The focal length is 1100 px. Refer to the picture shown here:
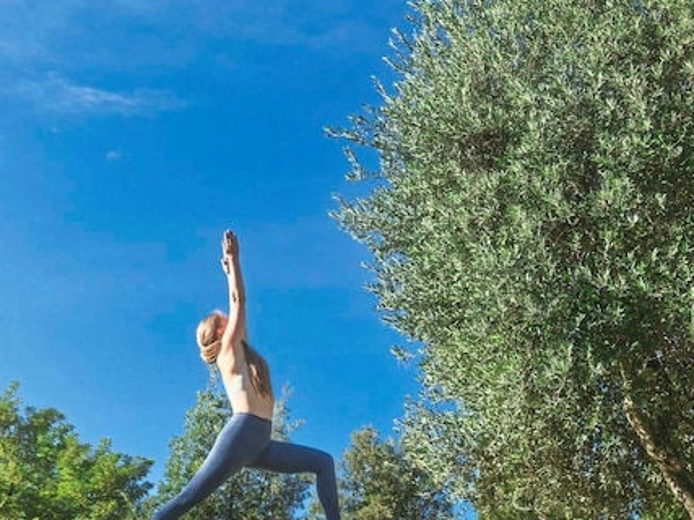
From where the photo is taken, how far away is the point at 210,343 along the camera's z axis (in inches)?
603

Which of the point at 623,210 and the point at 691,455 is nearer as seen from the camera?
the point at 623,210

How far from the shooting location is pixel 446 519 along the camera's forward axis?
144 feet

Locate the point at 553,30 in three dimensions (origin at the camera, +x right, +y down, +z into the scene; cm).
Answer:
(333, -372, 1786)

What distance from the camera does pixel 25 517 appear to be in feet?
103

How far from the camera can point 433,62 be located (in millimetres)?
19174

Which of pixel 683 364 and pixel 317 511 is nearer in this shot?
pixel 683 364

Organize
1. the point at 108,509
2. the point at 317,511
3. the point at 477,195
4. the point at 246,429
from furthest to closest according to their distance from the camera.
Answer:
1. the point at 317,511
2. the point at 108,509
3. the point at 477,195
4. the point at 246,429

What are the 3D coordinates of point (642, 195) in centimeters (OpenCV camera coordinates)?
(438, -96, 1651)

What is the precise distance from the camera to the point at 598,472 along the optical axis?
18879mm

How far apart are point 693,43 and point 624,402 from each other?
5691 mm

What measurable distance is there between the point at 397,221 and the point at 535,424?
4445 mm

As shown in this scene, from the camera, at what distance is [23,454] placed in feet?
113

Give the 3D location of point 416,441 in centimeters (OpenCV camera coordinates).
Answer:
(127, 332, 2031)

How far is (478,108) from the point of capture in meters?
17.7

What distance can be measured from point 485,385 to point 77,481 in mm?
19265

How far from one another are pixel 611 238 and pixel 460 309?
9.50ft

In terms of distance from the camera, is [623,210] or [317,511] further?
[317,511]

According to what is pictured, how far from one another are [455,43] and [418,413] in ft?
22.0

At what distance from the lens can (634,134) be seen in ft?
53.9

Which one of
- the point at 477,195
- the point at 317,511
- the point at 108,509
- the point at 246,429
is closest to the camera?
the point at 246,429

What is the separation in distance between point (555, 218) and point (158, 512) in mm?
7182

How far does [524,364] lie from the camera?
1658 cm
